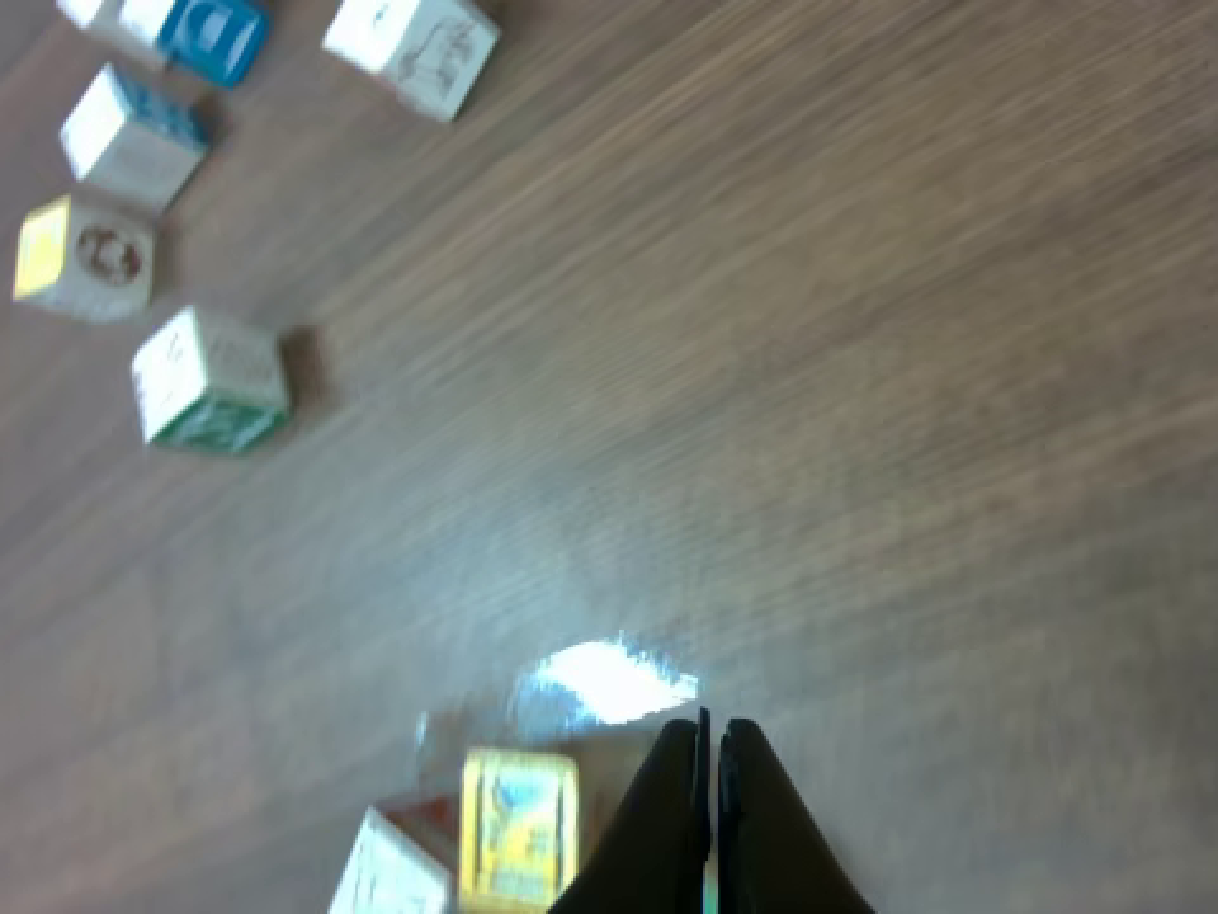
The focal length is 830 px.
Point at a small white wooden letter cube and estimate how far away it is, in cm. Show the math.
Position in the image: (87, 255)
Opposite edges: (80, 317), (91, 201)
Apparent size = √((91 - 80)² + (317 - 201)²) = 117 px
Real size ≈ 4.4 cm
Distance from the camera = focal length × real size / apparent size = 830 × 4.4 / 117 = 31.2 cm
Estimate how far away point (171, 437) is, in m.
0.25
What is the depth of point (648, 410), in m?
0.20
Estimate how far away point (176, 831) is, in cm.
25.7
